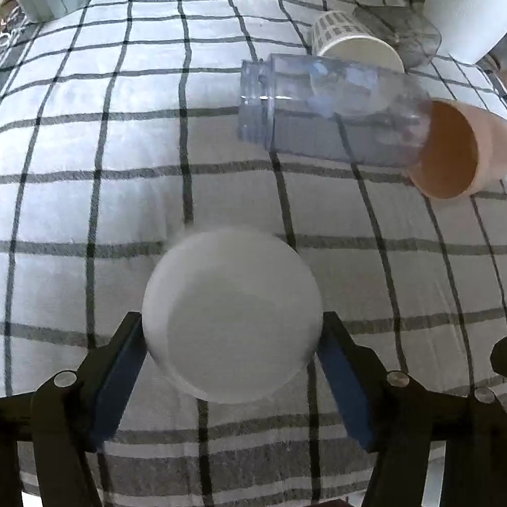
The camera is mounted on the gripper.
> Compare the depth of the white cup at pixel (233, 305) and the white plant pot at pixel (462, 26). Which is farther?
the white plant pot
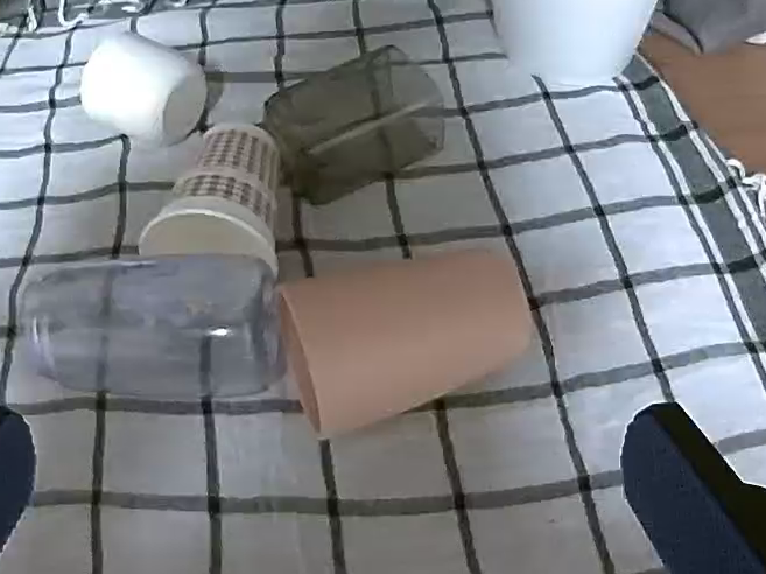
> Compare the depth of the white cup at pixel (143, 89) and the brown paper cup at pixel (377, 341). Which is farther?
the white cup
